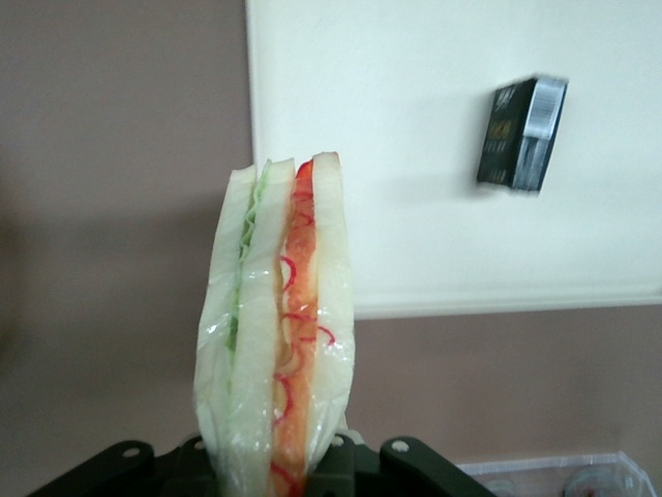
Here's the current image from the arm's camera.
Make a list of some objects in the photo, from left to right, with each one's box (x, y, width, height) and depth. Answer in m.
1. clear plastic container: [459, 451, 198, 46], 0.406 m
2. small black box: [477, 76, 91, 116], 0.259 m

